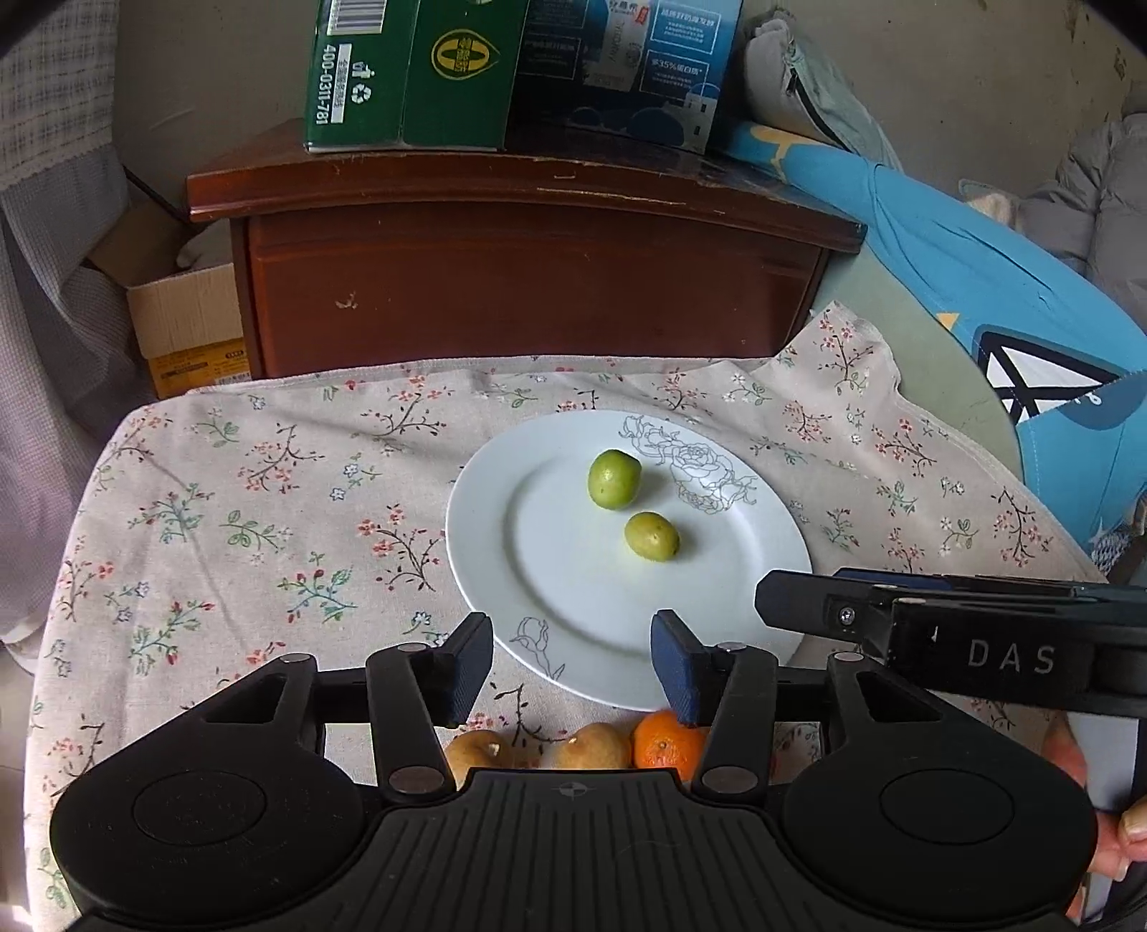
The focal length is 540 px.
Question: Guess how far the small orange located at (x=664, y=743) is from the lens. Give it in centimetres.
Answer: 19.1 centimetres

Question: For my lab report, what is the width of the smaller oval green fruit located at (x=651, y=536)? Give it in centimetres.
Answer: 3.1 centimetres

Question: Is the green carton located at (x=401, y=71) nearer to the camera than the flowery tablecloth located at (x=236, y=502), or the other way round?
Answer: The green carton

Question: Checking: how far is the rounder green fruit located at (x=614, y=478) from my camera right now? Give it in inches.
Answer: 11.5 inches

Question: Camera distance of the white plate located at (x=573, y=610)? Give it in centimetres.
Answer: 25.4 centimetres

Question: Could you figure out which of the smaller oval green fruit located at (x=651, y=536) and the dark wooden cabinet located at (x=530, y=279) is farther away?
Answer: The dark wooden cabinet

